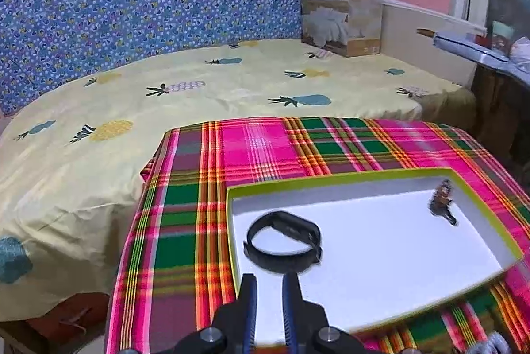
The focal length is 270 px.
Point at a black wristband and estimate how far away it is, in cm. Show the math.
Pixel: (299, 229)
Edge pixels: (247, 231), (320, 255)
Span in the image = √((320 − 247)² + (255 − 231)²) = 77 px
Real span ≈ 6.7 cm
Distance = focal length × real span / span in the image = 270 × 6.7 / 77 = 23.5 cm
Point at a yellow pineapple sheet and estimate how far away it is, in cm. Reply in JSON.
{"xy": [44, 227], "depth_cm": 35.3}
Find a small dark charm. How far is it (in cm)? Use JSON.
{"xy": [439, 203], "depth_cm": 26.0}
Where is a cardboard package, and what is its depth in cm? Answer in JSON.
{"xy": [341, 1], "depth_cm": 104.2}
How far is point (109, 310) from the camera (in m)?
0.19
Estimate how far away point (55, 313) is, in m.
0.49
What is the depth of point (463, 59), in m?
0.92
